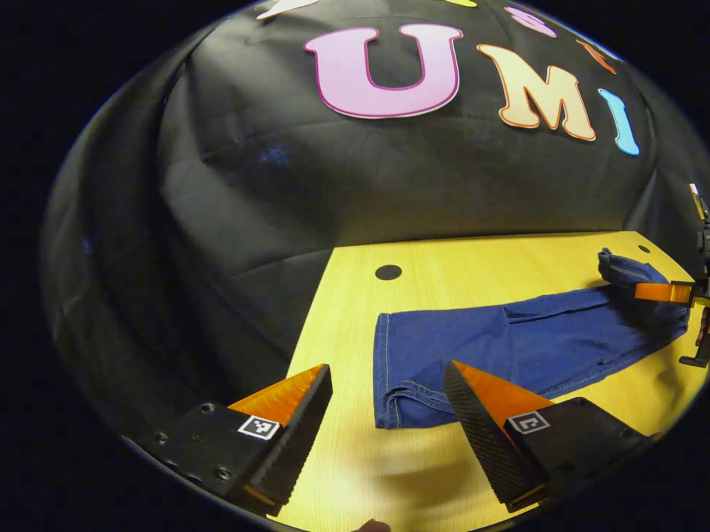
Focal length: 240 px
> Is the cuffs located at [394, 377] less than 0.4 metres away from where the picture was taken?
yes
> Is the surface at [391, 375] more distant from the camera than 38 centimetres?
no
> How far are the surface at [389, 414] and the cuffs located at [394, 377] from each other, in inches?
2.3
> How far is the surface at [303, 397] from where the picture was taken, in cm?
9.9
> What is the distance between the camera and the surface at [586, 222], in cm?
44.8
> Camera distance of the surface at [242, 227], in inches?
21.2
